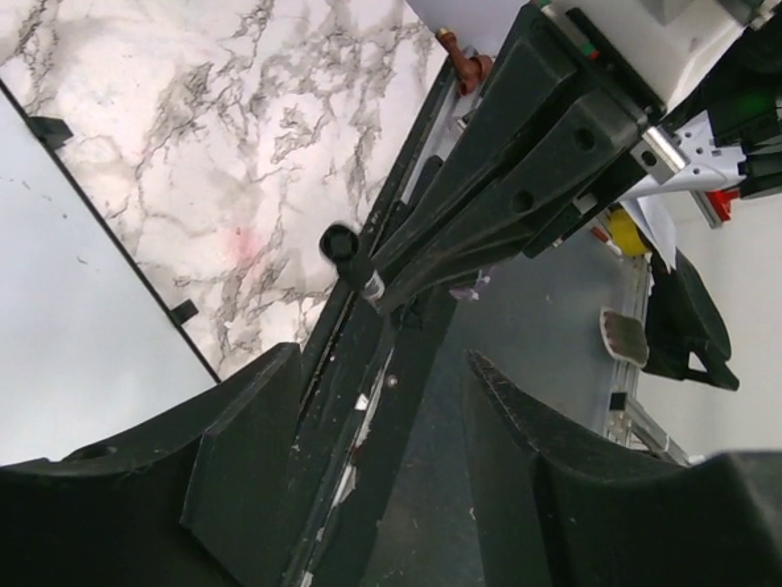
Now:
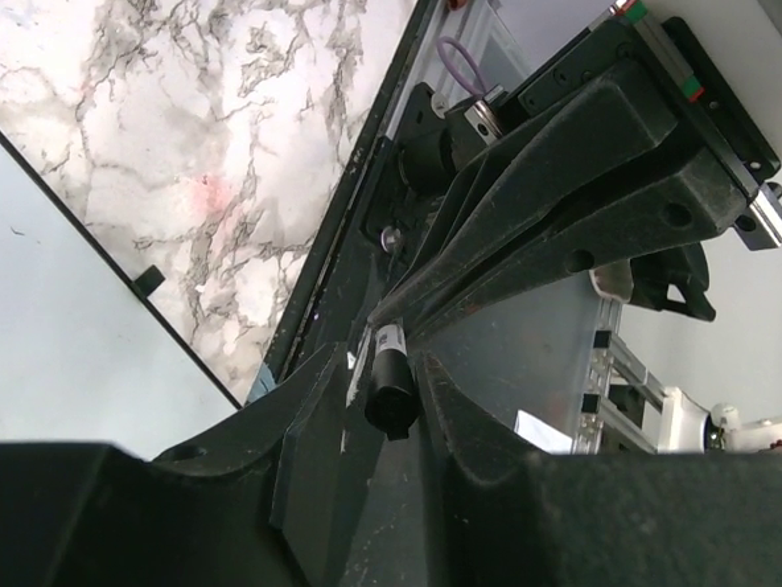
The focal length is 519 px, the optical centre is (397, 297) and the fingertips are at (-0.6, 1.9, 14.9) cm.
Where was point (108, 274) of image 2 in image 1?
[151, 303]
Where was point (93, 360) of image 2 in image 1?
[132, 373]
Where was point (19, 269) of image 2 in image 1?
[80, 290]
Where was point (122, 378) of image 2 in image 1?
[155, 392]
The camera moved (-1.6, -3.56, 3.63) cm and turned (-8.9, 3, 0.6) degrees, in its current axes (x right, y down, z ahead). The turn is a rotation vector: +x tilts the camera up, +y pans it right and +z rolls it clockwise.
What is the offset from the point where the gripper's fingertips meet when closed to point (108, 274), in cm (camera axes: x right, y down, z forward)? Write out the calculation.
In image 1: (151, 303)
Lens distortion: small
With the camera's turn undone = (151, 303) rotated by (8.9, -3, -0.6) degrees = (114, 224)
Disparity in y = 224 − 274 = -50 px
Pixels from centre = 224 − 297 = -73 px
Depth = (focal length × move down − pixels from centre × move ahead) / disparity = (519 × (-3.56) − (-73) × 3.63) / (-50) = (-1847.64 − (-264.99)) / (-50) = -1582.65 / (-50) = 31.7 cm
Right of the camera = (x − centre x) × depth / focal length = (108 − 397) × 31.7 / 519 = -17.7 cm
Down from the camera = (y − centre y) × depth / focal length = (274 − 297) × 31.7 / 519 = -1.4 cm
From the fingertips = (right, down, depth) − fingertips = (-17.7, -1.4, 31.7) − (-0.6, 1.9, 14.9) = (-17.1, -3.3, 16.8) cm
Is that point where the fingertips would close? no
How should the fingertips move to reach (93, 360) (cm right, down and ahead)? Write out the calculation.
In image 1: (132, 373)
Lens distortion: small
With the camera's turn undone = (132, 373) rotated by (8.9, -3, -0.6) degrees = (100, 296)
Disparity in y = 296 − 360 = -64 px
Pixels from centre = 296 − 297 = -1 px
Depth = (focal length × move down − pixels from centre × move ahead) / disparity = (519 × (-3.56) − (-1) × 3.63) / (-64) = (-1847.64 − (-3.63)) / (-64) = -1844.01 / (-64) = 28.8 cm
Right of the camera ≈ -17.0 cm
Down from the camera ≈ 3.5 cm
From the fingertips = (right, down, depth) − fingertips = (-17.0, 3.5, 28.8) − (-0.6, 1.9, 14.9) = (-16.4, 1.6, 13.9) cm
Is that point where the fingertips would close? no
